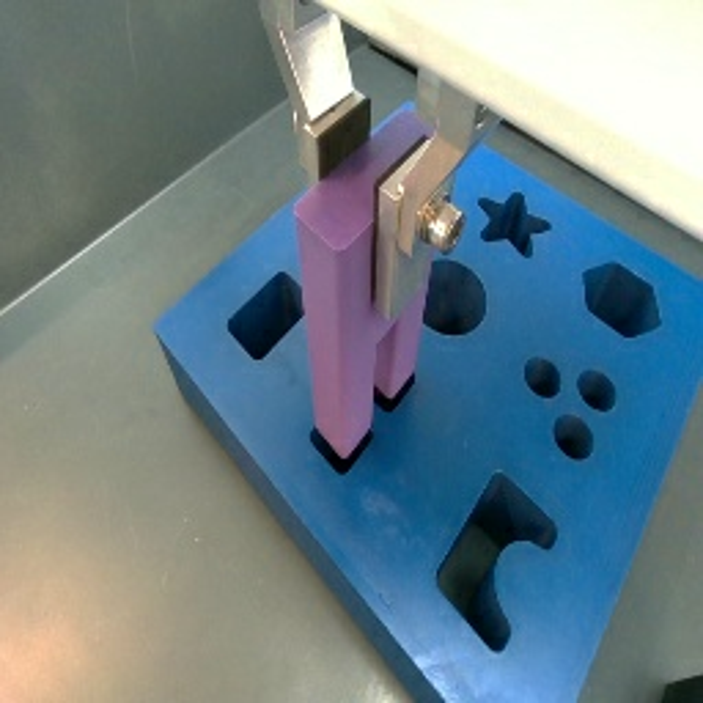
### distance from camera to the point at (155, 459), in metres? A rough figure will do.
0.25 metres

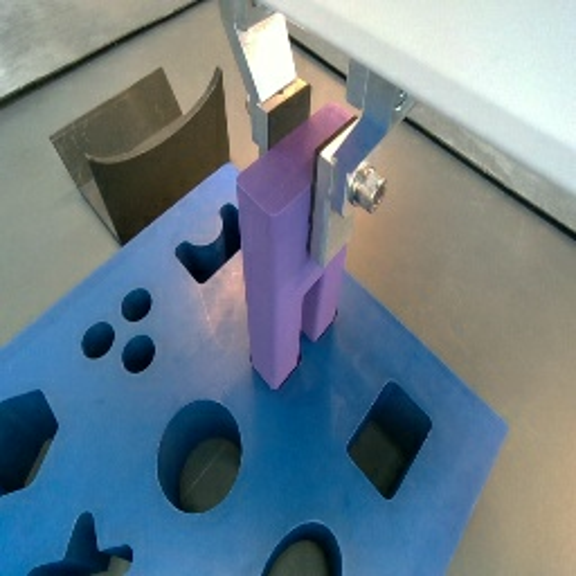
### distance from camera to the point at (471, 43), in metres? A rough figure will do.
0.06 metres

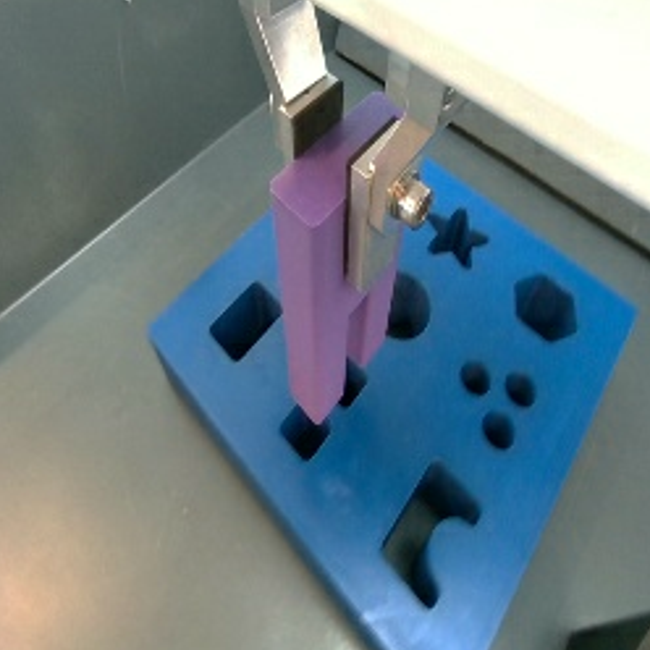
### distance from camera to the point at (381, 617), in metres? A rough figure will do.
0.19 metres

